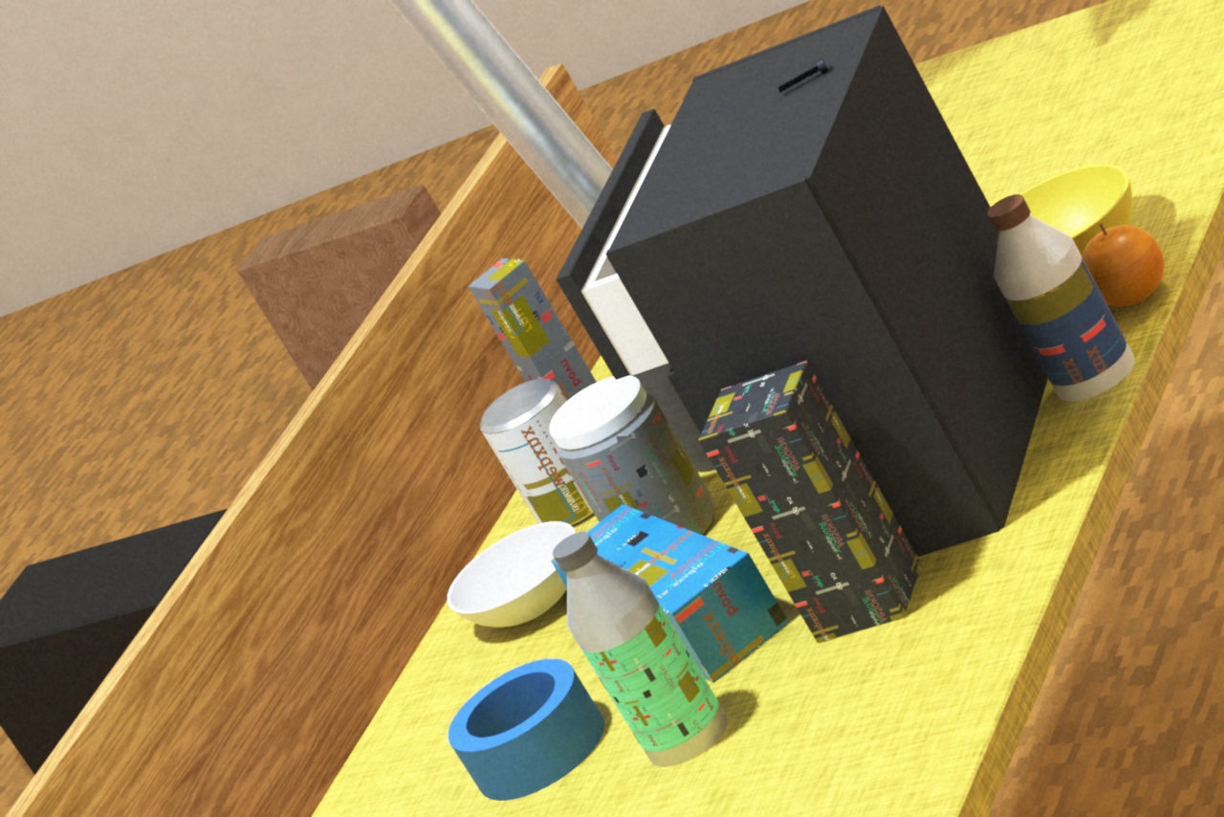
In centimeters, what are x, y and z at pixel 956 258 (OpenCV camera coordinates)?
(26.1, -11.3, 284.8)

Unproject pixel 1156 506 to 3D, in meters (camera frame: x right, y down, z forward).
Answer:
(0.631, 0.113, 4.364)

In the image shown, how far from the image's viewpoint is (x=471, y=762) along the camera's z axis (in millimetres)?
2795

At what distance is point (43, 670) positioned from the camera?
501.2 centimetres

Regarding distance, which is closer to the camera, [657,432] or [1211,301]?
[657,432]

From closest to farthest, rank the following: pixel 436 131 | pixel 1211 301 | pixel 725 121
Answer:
1. pixel 725 121
2. pixel 1211 301
3. pixel 436 131

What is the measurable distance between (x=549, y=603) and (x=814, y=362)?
39.8 centimetres

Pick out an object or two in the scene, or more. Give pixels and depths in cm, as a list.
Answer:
- can (535, 451): 311.7 cm

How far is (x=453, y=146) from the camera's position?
6764 mm

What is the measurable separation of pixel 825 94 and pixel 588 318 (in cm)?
24.0

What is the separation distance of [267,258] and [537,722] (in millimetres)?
3176

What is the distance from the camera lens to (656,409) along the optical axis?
117.64 inches

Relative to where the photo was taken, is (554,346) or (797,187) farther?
(554,346)

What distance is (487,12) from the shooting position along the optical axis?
6639 mm

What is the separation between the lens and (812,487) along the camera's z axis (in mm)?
2688

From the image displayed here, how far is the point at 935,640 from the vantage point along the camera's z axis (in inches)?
105.45

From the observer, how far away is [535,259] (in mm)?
3696

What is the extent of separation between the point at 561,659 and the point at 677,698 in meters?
0.168
